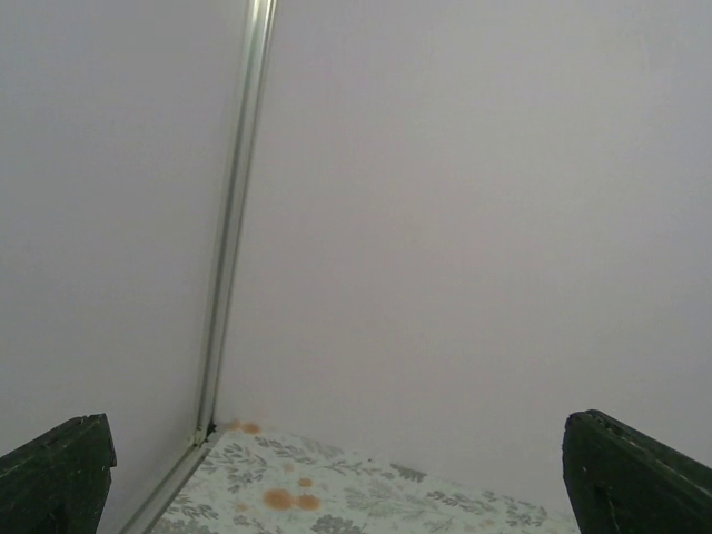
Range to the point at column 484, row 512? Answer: 28.0 in
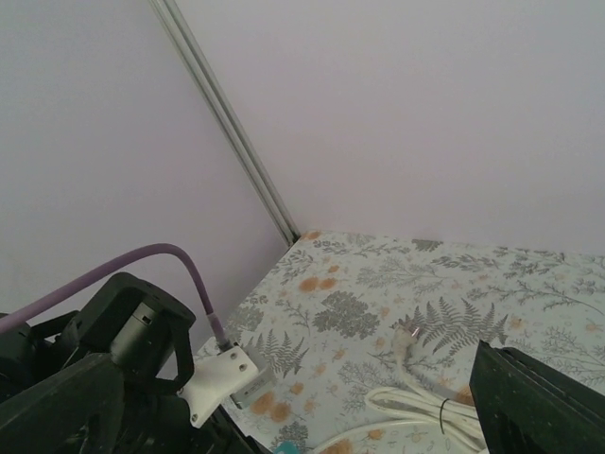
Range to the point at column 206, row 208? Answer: 31.5 in
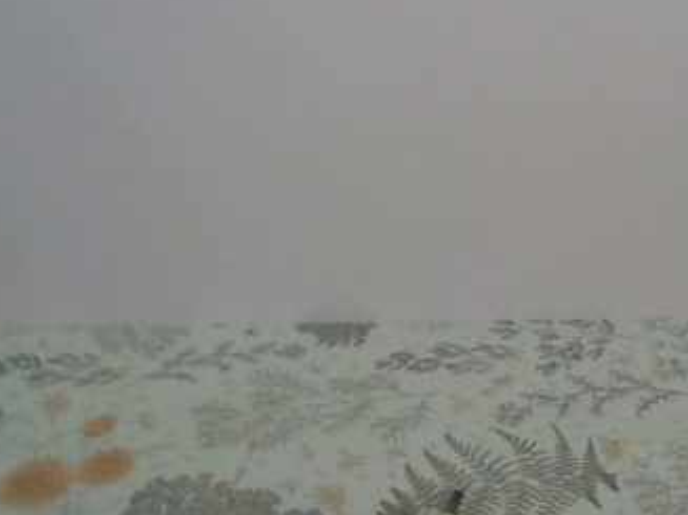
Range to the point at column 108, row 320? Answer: 27.9 in
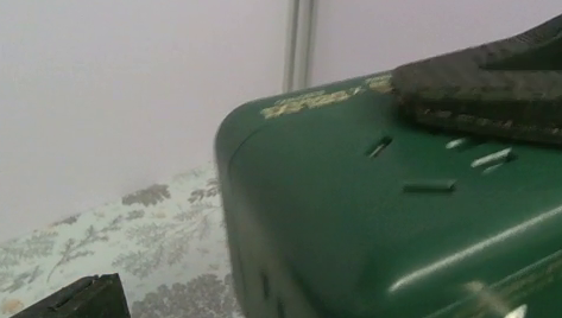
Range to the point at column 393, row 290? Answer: 2.6 in
